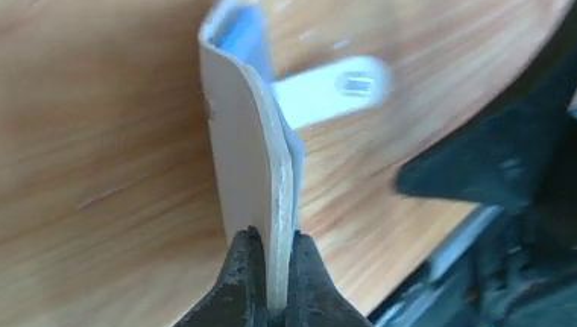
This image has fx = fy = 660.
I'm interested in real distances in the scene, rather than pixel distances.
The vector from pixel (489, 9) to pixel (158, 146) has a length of 30.5 centimeters.
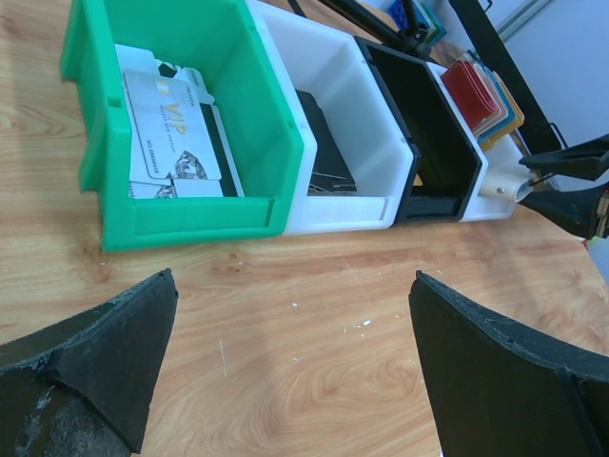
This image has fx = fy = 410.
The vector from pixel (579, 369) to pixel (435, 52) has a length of 78.2 centimeters.
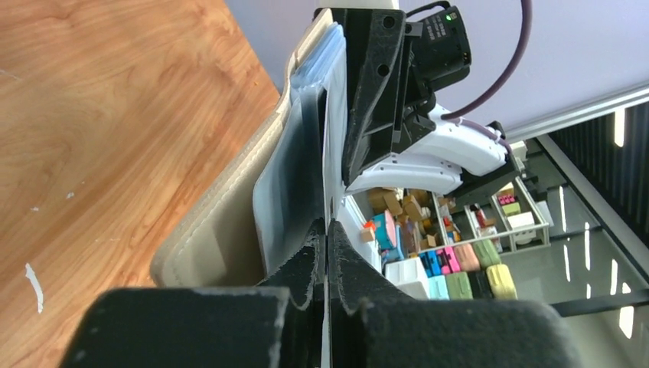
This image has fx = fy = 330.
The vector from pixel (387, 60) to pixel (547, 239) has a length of 489.4 centimeters.
